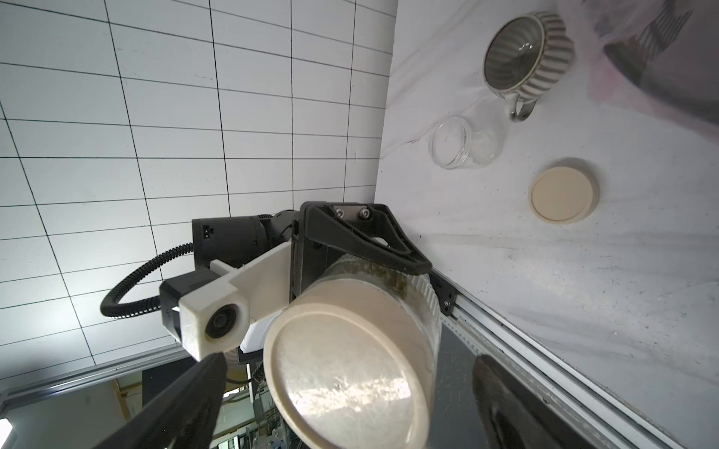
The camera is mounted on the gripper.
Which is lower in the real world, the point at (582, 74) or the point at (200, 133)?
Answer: the point at (582, 74)
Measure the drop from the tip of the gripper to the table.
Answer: 420 mm
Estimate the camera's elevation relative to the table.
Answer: 458 mm
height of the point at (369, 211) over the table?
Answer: 356 mm
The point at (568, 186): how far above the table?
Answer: 16 mm
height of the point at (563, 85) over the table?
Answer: 0 mm
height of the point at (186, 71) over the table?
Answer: 492 mm
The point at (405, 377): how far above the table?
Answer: 402 mm
